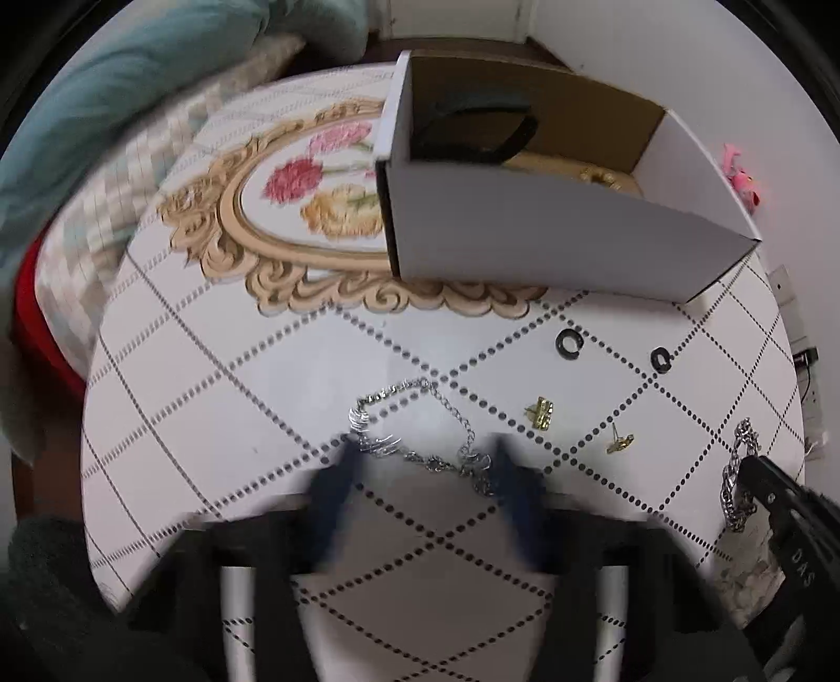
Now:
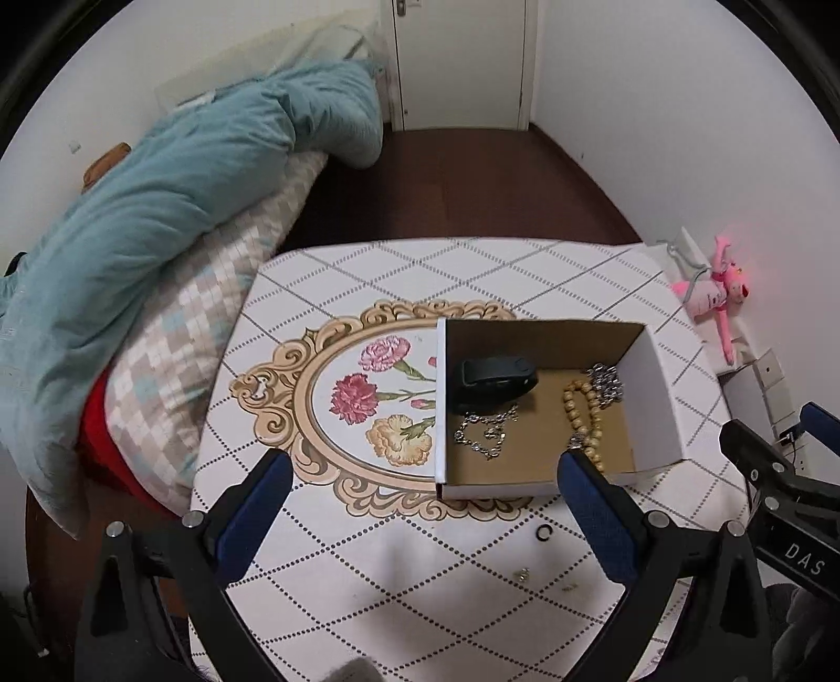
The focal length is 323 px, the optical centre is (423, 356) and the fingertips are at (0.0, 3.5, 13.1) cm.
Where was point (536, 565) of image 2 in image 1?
[562, 399]
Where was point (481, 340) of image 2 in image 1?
[454, 91]
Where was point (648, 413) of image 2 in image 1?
[691, 188]
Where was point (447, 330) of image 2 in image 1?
[411, 65]
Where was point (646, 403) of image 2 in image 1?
[685, 182]
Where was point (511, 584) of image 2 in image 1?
[522, 433]
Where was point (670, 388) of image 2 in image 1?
[713, 164]
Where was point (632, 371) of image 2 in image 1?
[658, 159]
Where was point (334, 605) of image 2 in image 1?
[226, 468]
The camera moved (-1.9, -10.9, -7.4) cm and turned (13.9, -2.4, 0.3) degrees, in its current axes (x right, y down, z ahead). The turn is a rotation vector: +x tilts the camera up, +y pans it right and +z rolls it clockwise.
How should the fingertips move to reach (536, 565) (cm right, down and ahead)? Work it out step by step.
In image 1: (562, 399)
Lens distortion: too large to triangulate
Estimated depth ≈ 19.7 cm
Right of the camera ≈ 8.7 cm
Down from the camera ≈ 16.0 cm
From the fingertips = (right, down, depth) − fingertips = (8.7, 16.0, 19.7) − (0.0, 3.5, 13.1) = (8.7, 12.5, 6.6) cm
Would the fingertips close on that exact spot? no
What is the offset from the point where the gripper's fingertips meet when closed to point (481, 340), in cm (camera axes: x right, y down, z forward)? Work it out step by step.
In image 1: (454, 91)
Lens distortion: too large to triangulate
Estimated depth ≈ 25.0 cm
Right of the camera = (x − centre x) × depth / focal length = (481 − 423) × 25.0 / 323 = 4.5 cm
Down from the camera = (y − centre y) × depth / focal length = (340 − 356) × 25.0 / 323 = -1.2 cm
From the fingertips = (right, down, depth) − fingertips = (4.5, -1.2, 25.0) − (0.0, 3.5, 13.1) = (4.5, -4.7, 11.9) cm
Would the fingertips close on that exact spot? no
